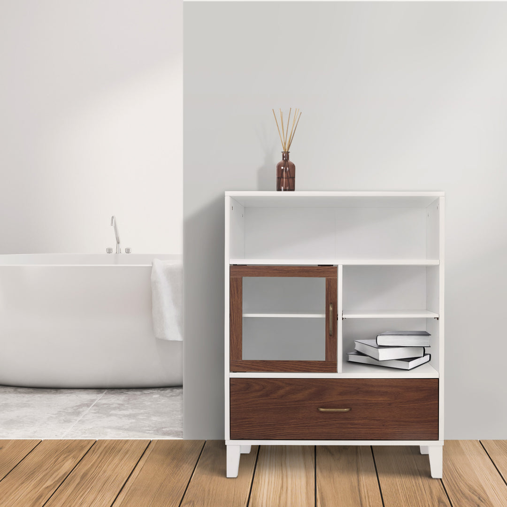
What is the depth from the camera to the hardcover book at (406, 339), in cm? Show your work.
Edges: (376, 338), (429, 339)
Actual size parallel to the image plane ≈ 17.9 cm
Size in pixels = √((429 − 376)² + (339 − 338)²) = 53 px
Focal length ≈ 500 px
Depth = focal length × actual size / size in pixels = 500 × 17.9 / 53 = 168.9 cm
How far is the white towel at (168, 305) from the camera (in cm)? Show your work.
Edges: (167, 260), (167, 340)
Actual size parallel to the image plane ≈ 38.8 cm
Size in pixels = 340 − 260 = 80 px
Depth = focal length × actual size / size in pixels = 500 × 38.8 / 80 = 242.5 cm
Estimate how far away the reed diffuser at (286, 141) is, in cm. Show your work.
Edges: (290, 107), (294, 190)
Actual size parallel to the image plane ≈ 28.5 cm
Size in pixels = √((294 − 290)² + (190 − 107)²) = 83 px
Depth = focal length × actual size / size in pixels = 500 × 28.5 / 83 = 171.7 cm
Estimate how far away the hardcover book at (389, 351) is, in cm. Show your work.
Edges: (354, 345), (422, 356)
Actual size parallel to the image plane ≈ 22.8 cm
Size in pixels = √((422 − 354)² + (356 − 345)²) = 69 px
Depth = focal length × actual size / size in pixels = 500 × 22.8 / 69 = 165.2 cm
